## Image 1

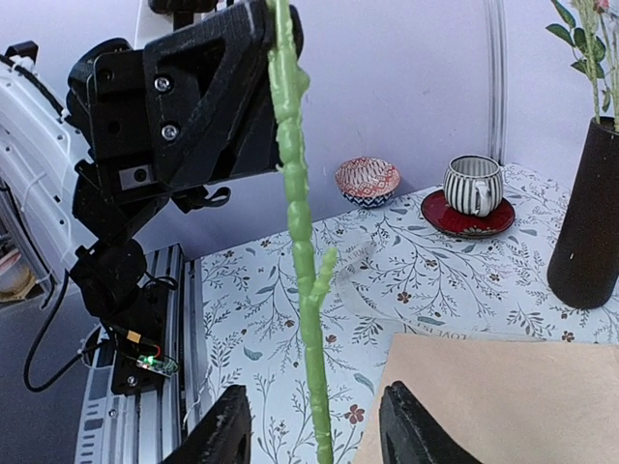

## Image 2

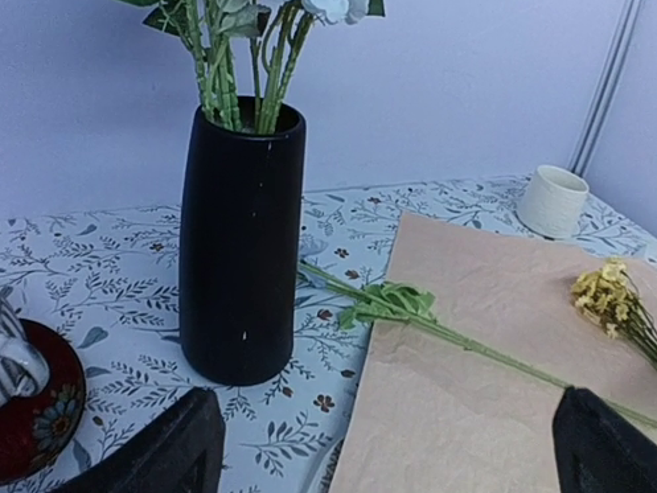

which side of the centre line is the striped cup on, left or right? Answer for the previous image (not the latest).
Right.
